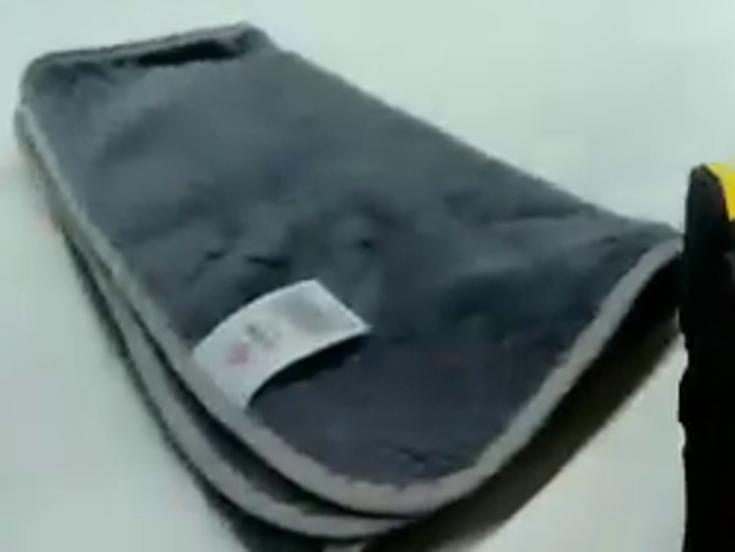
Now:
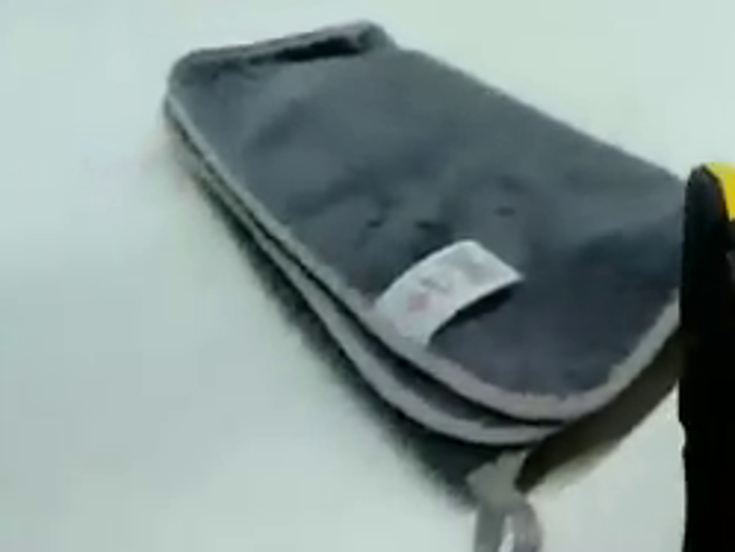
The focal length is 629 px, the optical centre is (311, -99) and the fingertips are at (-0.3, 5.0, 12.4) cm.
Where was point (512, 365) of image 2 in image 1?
[347, 439]
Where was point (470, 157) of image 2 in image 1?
[335, 177]
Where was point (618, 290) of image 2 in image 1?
[495, 343]
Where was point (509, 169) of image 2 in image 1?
[377, 192]
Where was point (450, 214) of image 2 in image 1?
[294, 247]
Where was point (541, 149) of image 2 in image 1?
[419, 167]
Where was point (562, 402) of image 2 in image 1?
[402, 493]
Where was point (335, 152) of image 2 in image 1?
[184, 168]
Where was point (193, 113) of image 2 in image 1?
[43, 122]
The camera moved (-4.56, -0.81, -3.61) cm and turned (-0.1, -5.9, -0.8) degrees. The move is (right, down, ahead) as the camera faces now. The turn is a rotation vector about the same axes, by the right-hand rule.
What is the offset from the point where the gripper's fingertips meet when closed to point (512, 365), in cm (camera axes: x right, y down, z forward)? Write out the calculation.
Same point in image 1: (347, 439)
Lens distortion: too large to triangulate
Estimated depth ≈ 15.6 cm
Right of the camera ≈ 6.6 cm
Down from the camera ≈ 15.2 cm
Offset = (right, down, depth) − fingertips = (6.6, 15.2, 15.6) − (-0.3, 5.0, 12.4) = (6.9, 10.2, 3.2) cm
Would closing now pinch that exact spot? no
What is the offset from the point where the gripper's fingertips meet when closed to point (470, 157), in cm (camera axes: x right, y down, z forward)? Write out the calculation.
Same point in image 1: (335, 177)
Lens distortion: too large to triangulate
Estimated depth ≈ 29.5 cm
Right of the camera ≈ 8.2 cm
Down from the camera ≈ 13.1 cm
Offset = (right, down, depth) − fingertips = (8.2, 13.1, 29.5) − (-0.3, 5.0, 12.4) = (8.5, 8.1, 17.1) cm
Would closing now pinch that exact spot? no
